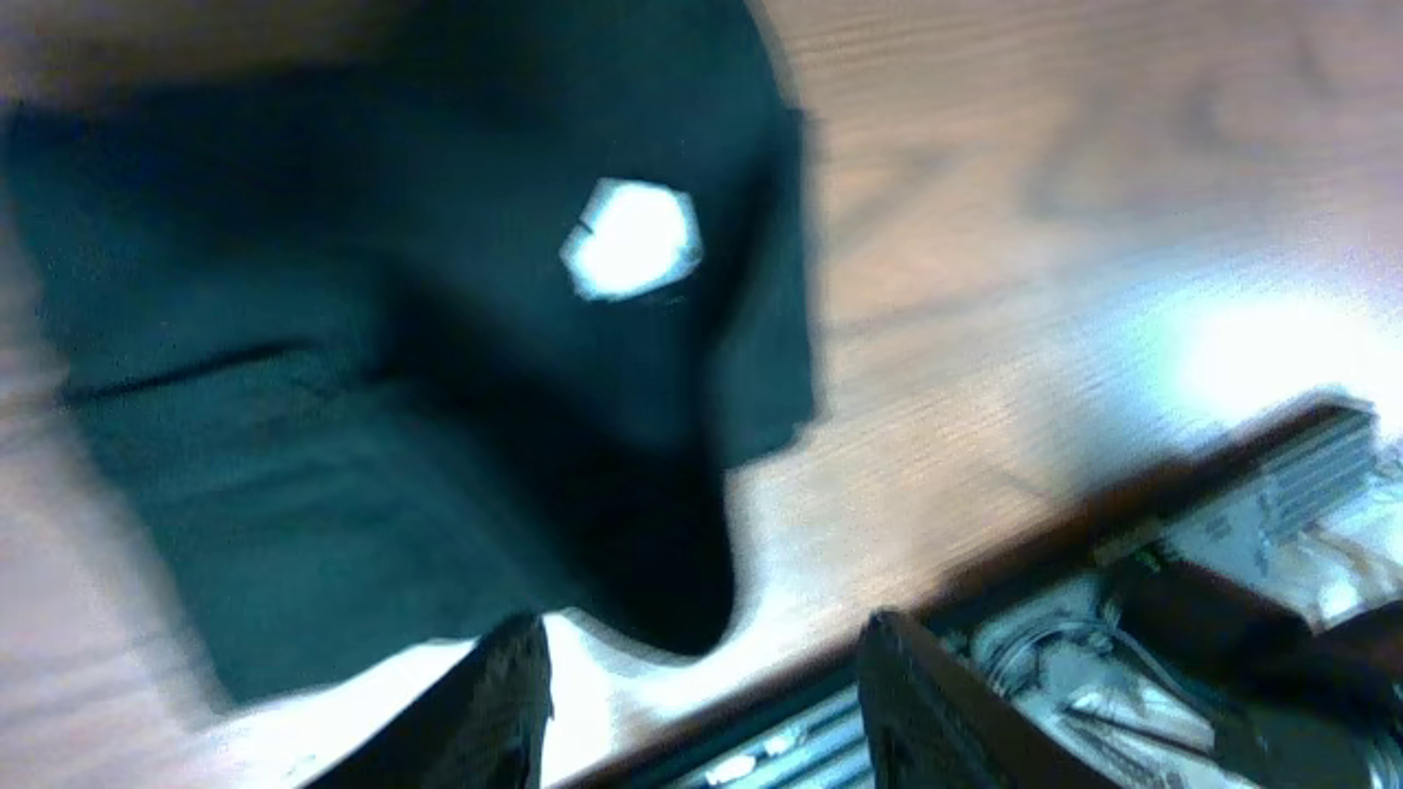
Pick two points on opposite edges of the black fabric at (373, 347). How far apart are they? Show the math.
Real size ≈ 22.7 cm
Edges: (72, 378), (804, 303)
Apparent size = √((804 − 72)² + (378 − 303)²) = 736 px
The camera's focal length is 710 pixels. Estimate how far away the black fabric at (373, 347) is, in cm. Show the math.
Depth = focal length × real size ÷ apparent size = 710 × 22.7 ÷ 736 = 21.9 cm
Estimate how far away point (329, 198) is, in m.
0.204
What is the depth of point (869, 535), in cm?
31.4
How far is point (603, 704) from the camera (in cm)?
28.5
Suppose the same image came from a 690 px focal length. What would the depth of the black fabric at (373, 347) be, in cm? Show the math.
Depth = focal length × real size ÷ apparent size = 690 × 22.7 ÷ 736 = 21.3 cm
